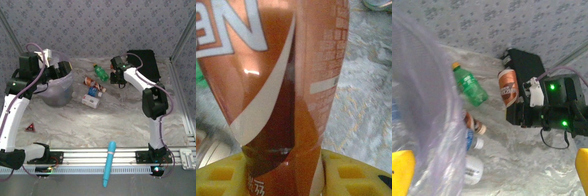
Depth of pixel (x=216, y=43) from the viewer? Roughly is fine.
Its depth is about 5 centimetres.
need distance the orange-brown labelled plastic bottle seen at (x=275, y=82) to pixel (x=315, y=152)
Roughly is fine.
Around 3 centimetres.
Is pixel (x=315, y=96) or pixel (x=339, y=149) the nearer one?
Looks like pixel (x=315, y=96).
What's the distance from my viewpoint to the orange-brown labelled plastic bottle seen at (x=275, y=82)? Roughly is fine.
I'd estimate 5 centimetres.
